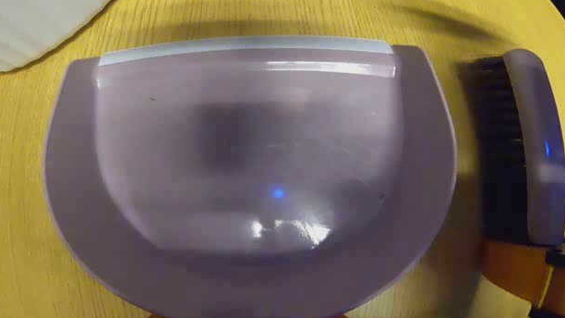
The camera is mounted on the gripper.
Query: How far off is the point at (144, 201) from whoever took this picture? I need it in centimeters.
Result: 13.2 centimeters.
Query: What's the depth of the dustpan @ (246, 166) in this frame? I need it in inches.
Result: 5.5 inches.
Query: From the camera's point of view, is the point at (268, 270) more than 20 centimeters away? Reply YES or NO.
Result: NO.
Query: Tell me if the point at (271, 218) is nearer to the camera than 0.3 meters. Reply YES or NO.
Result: YES.
